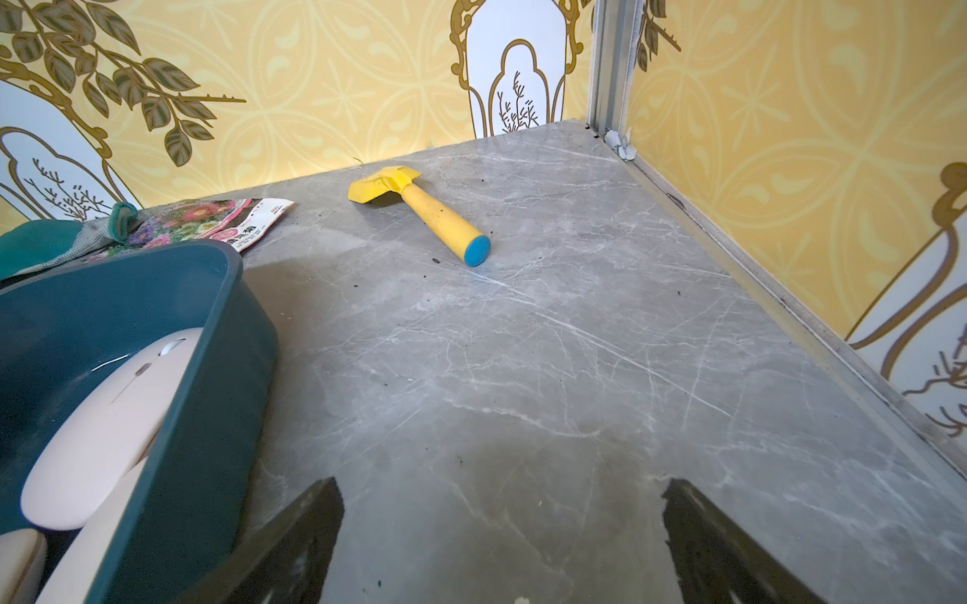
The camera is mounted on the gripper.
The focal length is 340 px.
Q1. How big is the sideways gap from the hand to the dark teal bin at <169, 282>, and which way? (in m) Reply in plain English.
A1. Laterally, the dark teal bin at <169, 282> lies away from the gripper tips by 0.206 m to the left.

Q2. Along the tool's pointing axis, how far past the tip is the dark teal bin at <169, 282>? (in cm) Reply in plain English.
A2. Depth-wise, along the approach, the dark teal bin at <169, 282> lies in front of the fingers by 13.5 cm.

